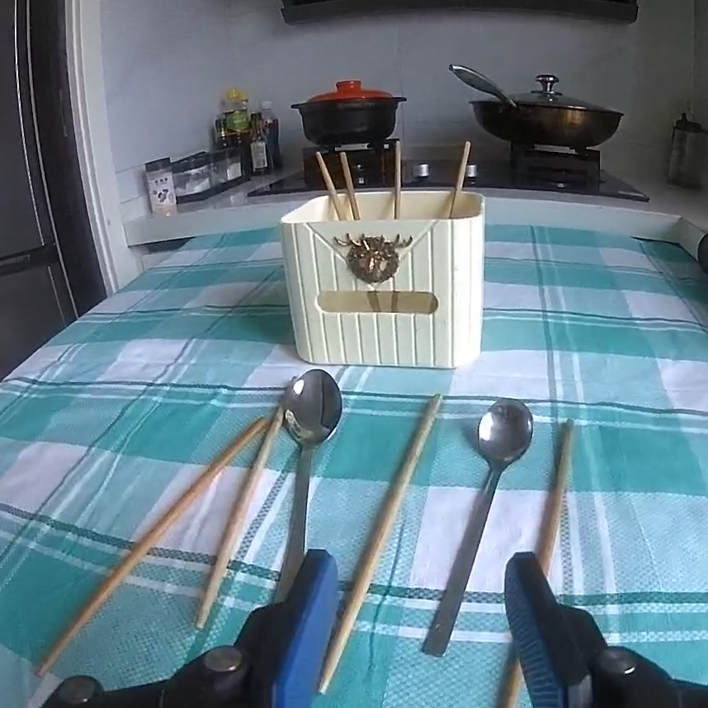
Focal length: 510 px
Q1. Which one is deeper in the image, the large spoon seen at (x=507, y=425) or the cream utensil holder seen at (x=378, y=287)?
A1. The cream utensil holder.

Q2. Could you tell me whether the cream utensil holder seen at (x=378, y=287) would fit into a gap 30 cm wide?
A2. Yep.

